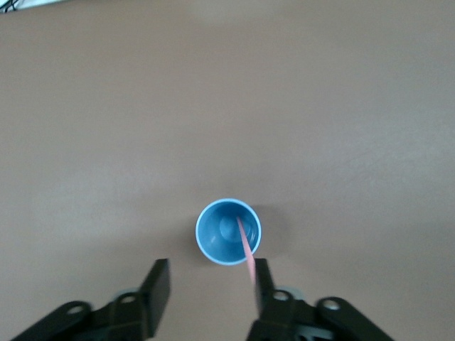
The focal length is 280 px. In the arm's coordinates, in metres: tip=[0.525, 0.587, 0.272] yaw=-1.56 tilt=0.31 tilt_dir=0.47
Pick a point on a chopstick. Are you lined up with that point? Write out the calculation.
Chopstick: at (246, 249)
Where the gripper would land: (242, 239)
Error right in the picture ~ 0.007 m
Error up in the picture ~ -0.010 m
Picture right, in the arm's axes = (cos(yaw), sin(yaw)) = (cos(-1.56), sin(-1.56)) = (0.011, -1.000)
Picture up, in the arm's axes = (-sin(yaw), cos(yaw)) = (1.000, 0.011)
Move = error right * picture right + error up * picture up = 0.007 * (0.011, -1.000) + (-0.010) * (1.000, 0.011) = (-0.010, -0.007) m
Target = tip + move = (0.525, 0.587) + (-0.010, -0.007) = (0.515, 0.580) m
Distance to move = sqrt((-0.010)**2 + (-0.007)**2) = 0.012 m
Lined up (within 0.02 m)? 0.012 < 0.02, so yes
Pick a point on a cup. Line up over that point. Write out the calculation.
Cup: at (221, 231)
Where the gripper would land: (242, 239)
Error right in the picture ~ -0.036 m
Error up in the picture ~ 0.007 m
Picture right, in the arm's axes = (cos(yaw), sin(yaw)) = (cos(-1.56), sin(-1.56)) = (0.011, -1.000)
Picture up, in the arm's axes = (-sin(yaw), cos(yaw)) = (1.000, 0.011)
Move = error right * picture right + error up * picture up = -0.036 * (0.011, -1.000) + 0.007 * (1.000, 0.011) = (0.007, 0.036) m
Target = tip + move = (0.525, 0.587) + (0.007, 0.036) = (0.532, 0.623) m
Distance to move = sqrt(0.007**2 + 0.036**2) = 0.037 m
Lined up to begin with (within 0.02 m)? 0.037 >= 0.02, so no
